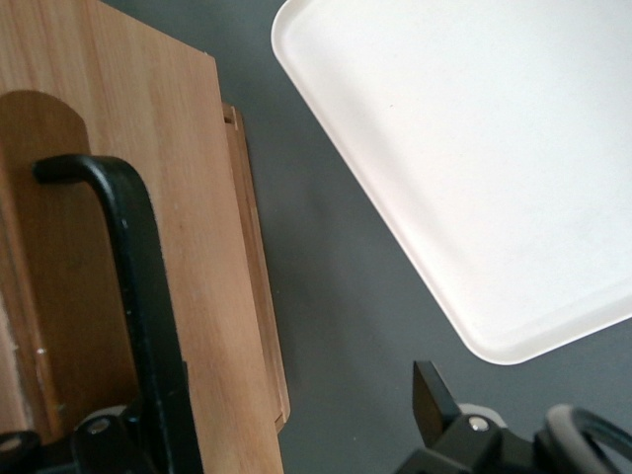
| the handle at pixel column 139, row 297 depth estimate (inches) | 4 |
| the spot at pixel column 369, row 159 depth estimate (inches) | 14 |
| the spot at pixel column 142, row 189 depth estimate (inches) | 5 |
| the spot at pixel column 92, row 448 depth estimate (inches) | 3 |
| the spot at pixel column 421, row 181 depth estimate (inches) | 13 |
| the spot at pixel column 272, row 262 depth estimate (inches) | 16 |
